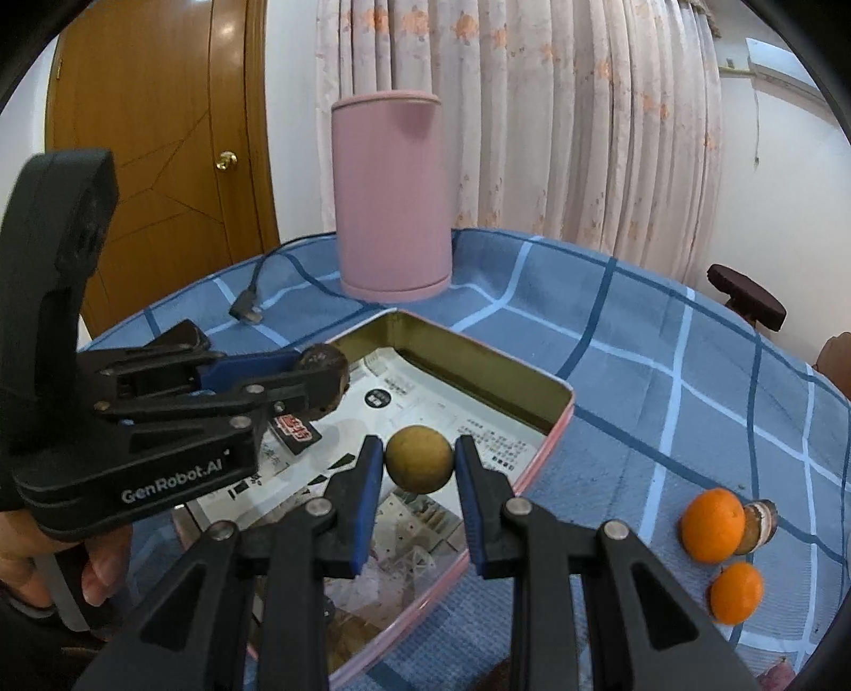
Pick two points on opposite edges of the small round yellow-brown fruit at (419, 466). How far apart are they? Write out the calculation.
Physical span ≈ 2.6 cm
Opposite edges: (419, 424), (419, 494)
Span in the image = 494 - 424 = 70 px
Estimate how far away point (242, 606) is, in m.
0.052
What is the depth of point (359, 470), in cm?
9.7
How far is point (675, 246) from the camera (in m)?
1.452
